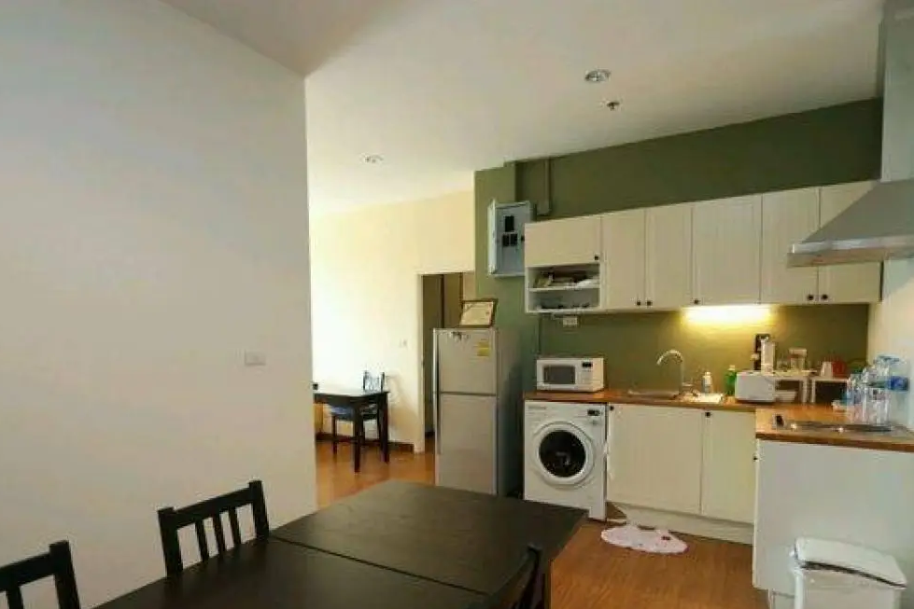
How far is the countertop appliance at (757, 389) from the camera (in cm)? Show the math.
Opposite edges: (734, 387), (776, 387)
True size ≈ 26.5 cm
Size in pixels = 776 − 734 = 42 px
Focal length ≈ 540 px
Depth = focal length × true size ÷ size in pixels = 540 × 26.5 ÷ 42 = 340.7 cm
